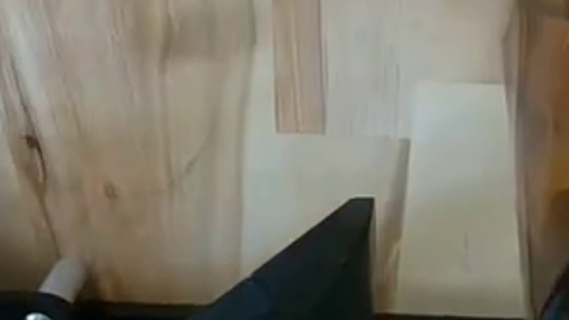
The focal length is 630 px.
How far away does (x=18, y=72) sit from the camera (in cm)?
21.6

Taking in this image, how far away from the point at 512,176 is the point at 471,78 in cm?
4.4

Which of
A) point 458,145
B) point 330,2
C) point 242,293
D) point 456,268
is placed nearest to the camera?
point 242,293

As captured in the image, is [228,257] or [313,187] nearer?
[313,187]

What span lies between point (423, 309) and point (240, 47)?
0.133m

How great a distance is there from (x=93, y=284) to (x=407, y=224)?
0.126m

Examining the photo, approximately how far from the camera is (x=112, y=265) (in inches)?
10.29

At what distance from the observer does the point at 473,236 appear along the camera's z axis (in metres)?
0.231

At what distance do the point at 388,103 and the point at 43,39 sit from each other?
0.108 m

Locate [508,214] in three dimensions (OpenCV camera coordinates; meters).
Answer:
(0.083, 0.021, 0.224)

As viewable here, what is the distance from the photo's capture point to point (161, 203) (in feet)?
0.789

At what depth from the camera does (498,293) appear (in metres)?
0.247

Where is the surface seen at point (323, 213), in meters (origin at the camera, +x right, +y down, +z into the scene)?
(0.015, 0.019, 0.234)

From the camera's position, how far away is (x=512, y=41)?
0.176 metres

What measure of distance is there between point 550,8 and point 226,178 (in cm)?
12.7

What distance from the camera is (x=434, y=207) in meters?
0.226

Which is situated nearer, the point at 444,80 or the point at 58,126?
the point at 444,80

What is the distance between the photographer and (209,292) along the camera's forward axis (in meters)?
0.264

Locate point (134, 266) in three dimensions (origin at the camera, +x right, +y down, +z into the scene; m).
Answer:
(-0.056, 0.041, 0.261)

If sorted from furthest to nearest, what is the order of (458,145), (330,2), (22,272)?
(22,272) → (458,145) → (330,2)

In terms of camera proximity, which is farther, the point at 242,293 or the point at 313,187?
the point at 313,187

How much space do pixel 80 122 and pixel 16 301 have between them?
6.8cm

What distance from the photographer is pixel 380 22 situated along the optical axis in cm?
18.8
